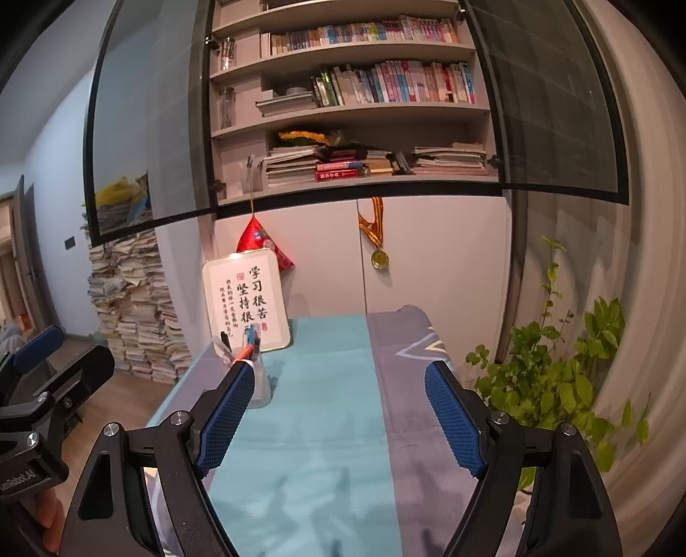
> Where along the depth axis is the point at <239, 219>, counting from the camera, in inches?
Roughly 33.2 in from the viewpoint.
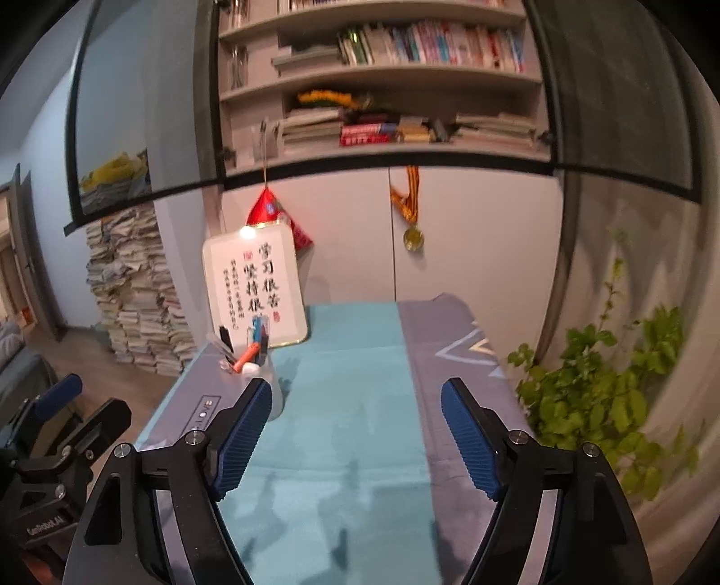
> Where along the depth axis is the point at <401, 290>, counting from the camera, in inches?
Roughly 32.8 in from the viewpoint.
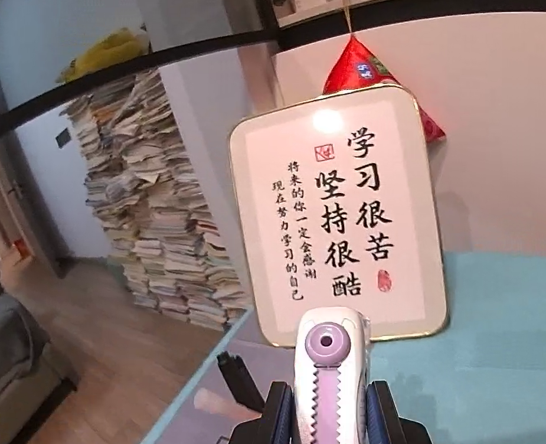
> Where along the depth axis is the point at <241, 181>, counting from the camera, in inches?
Roughly 14.7 in from the viewpoint.
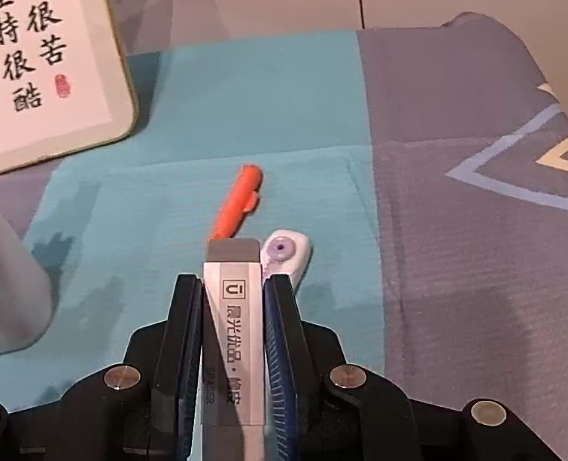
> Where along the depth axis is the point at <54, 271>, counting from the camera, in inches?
Roughly 11.1 in from the viewpoint.
